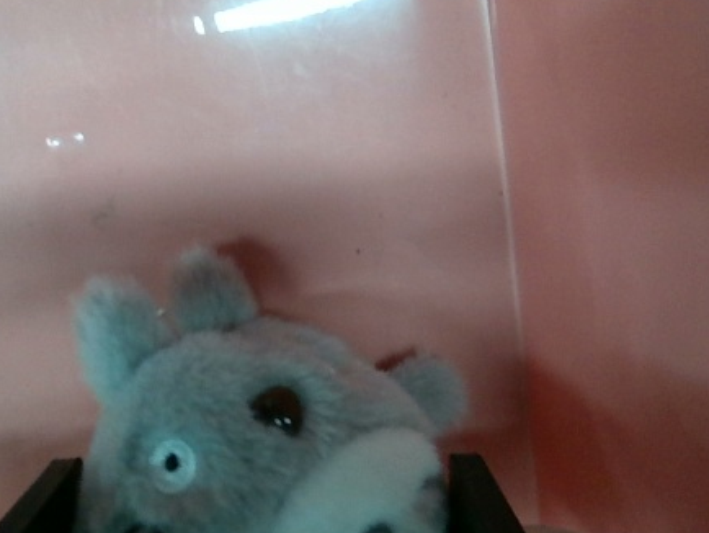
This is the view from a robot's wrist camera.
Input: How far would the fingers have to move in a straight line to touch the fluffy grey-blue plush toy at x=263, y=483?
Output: about 5.1 cm
